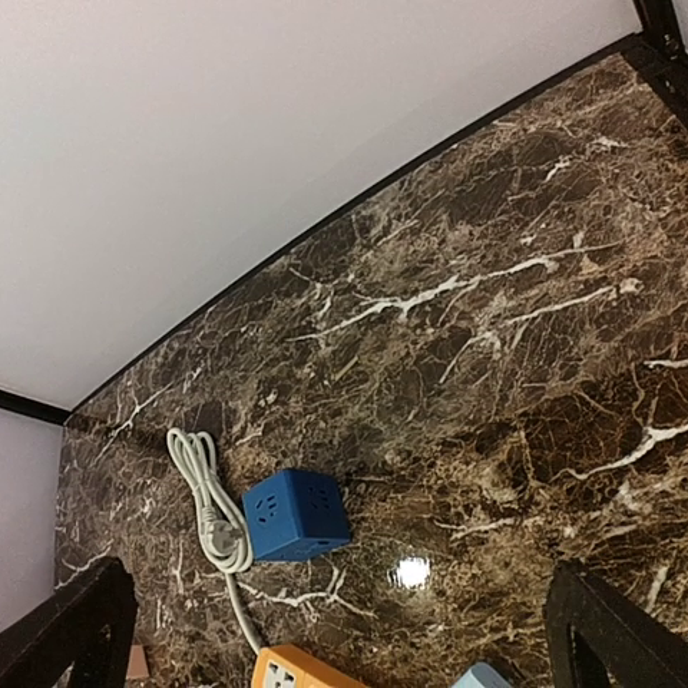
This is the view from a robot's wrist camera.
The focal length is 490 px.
object width the cube at pixel (294, 509): 0.078 m
the cube at pixel (294, 509) range from camera: 0.349 m
